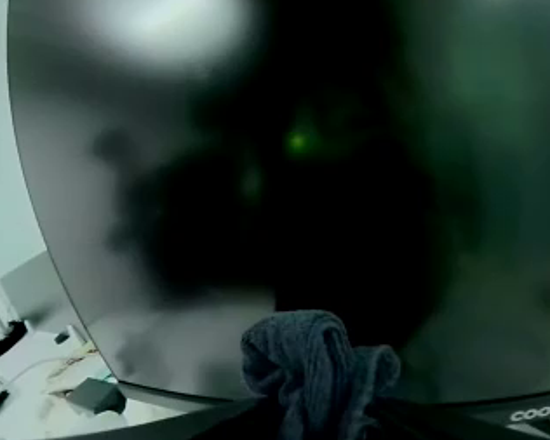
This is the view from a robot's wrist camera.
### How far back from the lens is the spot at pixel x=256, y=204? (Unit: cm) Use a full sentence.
The spot at pixel x=256, y=204 is at a depth of 10.6 centimetres.

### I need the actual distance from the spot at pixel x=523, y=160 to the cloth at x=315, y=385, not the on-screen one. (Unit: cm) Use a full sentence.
The direct distance between the spot at pixel x=523, y=160 and the cloth at x=315, y=385 works out to 10.7 centimetres.

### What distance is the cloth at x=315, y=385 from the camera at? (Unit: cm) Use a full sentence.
The cloth at x=315, y=385 lies at roughly 7.7 centimetres from the camera.

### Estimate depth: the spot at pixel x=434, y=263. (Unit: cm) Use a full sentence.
The spot at pixel x=434, y=263 appears at a camera distance of 8.5 centimetres.

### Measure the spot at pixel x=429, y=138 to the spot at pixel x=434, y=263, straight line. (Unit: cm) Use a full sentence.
The distance separating the spot at pixel x=429, y=138 and the spot at pixel x=434, y=263 is roughly 4.5 centimetres.

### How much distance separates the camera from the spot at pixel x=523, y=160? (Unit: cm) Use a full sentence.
As far as I can tell, the spot at pixel x=523, y=160 is 6.6 centimetres from the camera.

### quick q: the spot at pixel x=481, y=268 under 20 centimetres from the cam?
yes

